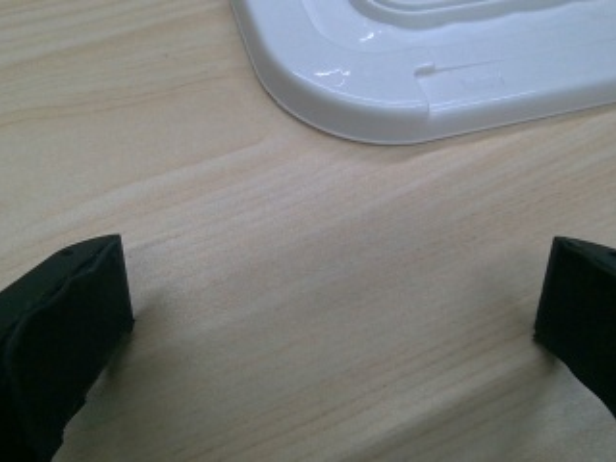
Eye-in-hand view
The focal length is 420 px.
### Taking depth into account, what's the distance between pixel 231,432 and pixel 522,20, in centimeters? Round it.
Straight line: 15 centimeters.

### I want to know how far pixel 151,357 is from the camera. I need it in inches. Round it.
Looks like 4 inches.

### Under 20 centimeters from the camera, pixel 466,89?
yes

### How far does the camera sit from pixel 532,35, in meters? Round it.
The depth is 0.13 meters.

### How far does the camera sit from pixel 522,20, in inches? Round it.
Somewhere near 5 inches.

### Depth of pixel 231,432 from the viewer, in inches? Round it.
Maybe 3 inches.

